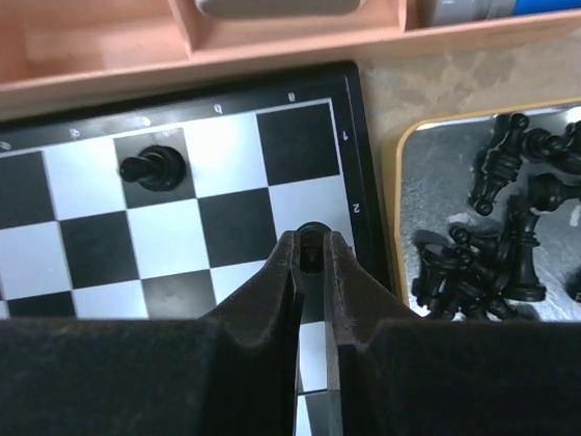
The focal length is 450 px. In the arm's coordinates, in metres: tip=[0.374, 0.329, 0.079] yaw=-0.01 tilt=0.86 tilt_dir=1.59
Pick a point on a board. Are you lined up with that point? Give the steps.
Board: pixel (14, 233)
Where the gripper would land if lowered straight down: (317, 225)
Offset right in the image ~ -0.134 m
Offset up in the image ~ -0.003 m
Image right, in the arm's axes = (cos(yaw), sin(yaw)) = (cos(-0.01), sin(-0.01)) = (1.000, -0.010)
Image up, in the arm's axes = (-sin(yaw), cos(yaw)) = (0.010, 1.000)
Move = offset right * image right + offset up * image up = -0.134 * (1.000, -0.010) + (-0.003) * (0.010, 1.000) = (-0.134, -0.002) m
Target = tip + move = (0.374, 0.329) + (-0.134, -0.002) = (0.240, 0.327) m
Distance to move = sqrt((-0.134)**2 + (-0.002)**2) = 0.134 m
Lined up (within 0.02 m)? 0.134 >= 0.02, so no
